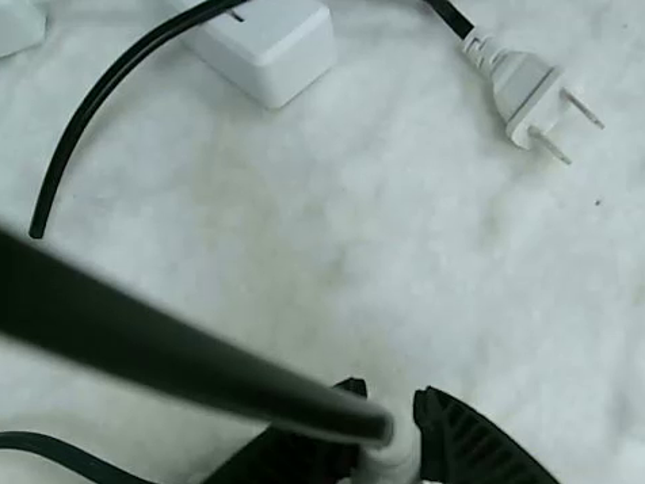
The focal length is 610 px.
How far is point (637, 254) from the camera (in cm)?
17.9
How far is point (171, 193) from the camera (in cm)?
19.9
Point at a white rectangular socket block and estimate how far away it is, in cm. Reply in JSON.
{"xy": [268, 46], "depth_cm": 19.5}
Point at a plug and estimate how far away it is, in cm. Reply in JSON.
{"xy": [531, 94], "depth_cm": 18.8}
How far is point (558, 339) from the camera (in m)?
0.17
